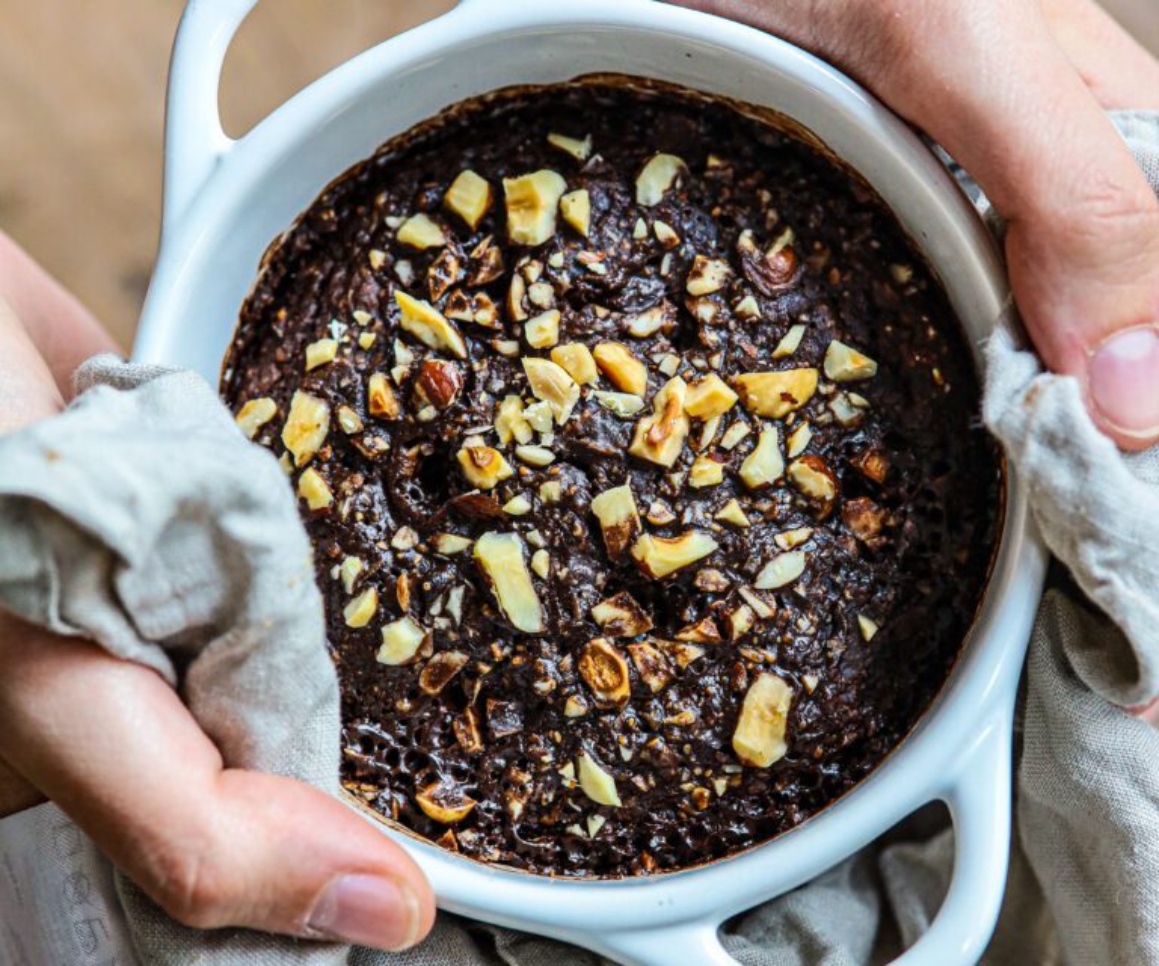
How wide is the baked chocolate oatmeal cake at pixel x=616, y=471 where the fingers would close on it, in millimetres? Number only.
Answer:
108
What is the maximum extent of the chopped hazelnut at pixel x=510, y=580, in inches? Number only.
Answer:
0.6
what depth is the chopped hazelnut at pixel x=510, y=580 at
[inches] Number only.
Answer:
9.2
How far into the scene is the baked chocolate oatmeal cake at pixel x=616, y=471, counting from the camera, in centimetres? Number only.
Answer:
23.6
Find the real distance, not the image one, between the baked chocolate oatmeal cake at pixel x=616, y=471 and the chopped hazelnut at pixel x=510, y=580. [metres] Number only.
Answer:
0.020
